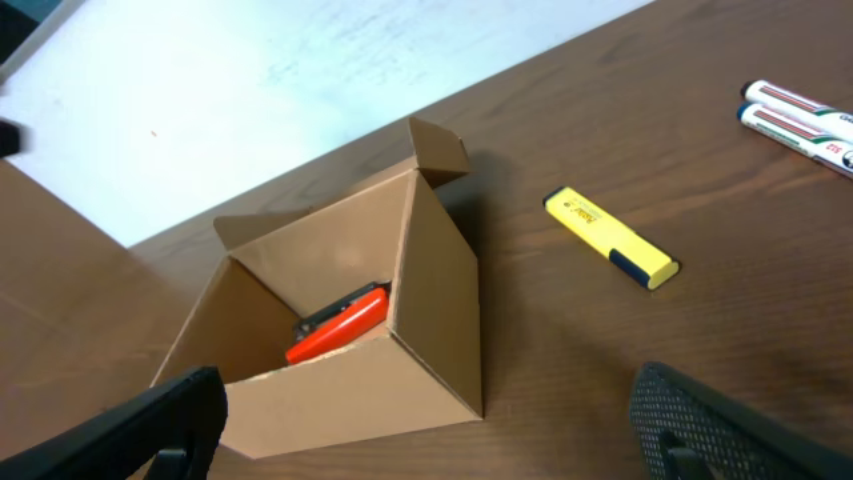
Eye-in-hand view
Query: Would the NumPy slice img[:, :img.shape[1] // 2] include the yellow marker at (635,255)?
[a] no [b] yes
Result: a
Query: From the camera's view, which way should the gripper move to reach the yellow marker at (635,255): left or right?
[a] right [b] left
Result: a
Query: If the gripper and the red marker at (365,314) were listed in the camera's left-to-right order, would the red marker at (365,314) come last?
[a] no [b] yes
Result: a
